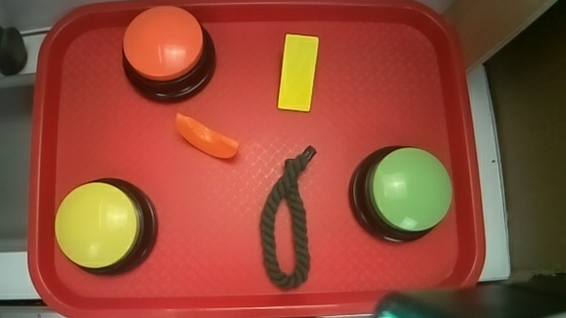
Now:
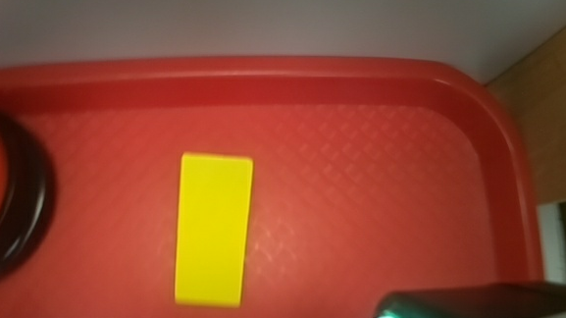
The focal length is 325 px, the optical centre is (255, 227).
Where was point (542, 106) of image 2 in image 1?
[464, 18]
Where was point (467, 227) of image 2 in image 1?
[427, 84]
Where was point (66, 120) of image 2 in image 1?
[220, 24]
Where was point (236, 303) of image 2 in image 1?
[308, 109]
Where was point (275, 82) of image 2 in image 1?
[327, 8]
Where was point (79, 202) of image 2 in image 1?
[229, 63]
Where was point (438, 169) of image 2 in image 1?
[412, 55]
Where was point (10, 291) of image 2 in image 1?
[194, 103]
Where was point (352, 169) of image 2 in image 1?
[366, 53]
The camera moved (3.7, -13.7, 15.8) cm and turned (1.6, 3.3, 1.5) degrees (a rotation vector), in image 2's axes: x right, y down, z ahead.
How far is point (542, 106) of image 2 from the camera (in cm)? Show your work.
Same point in image 1: (464, 18)
Lens distortion: too large to triangulate
Depth: about 14.3 cm
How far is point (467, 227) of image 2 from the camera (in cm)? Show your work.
Same point in image 1: (427, 84)
Lens distortion: too large to triangulate
Depth: about 16.6 cm
